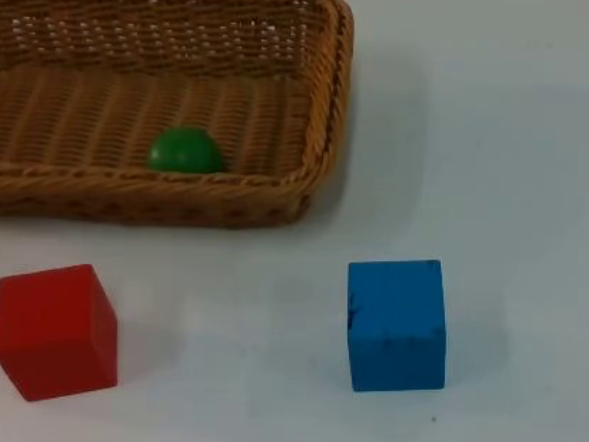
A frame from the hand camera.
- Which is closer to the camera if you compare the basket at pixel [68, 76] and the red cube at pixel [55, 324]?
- It's the red cube.
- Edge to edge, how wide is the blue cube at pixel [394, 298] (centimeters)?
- 4.8 cm, roughly.
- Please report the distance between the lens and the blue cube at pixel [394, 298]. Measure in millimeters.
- About 436 mm.
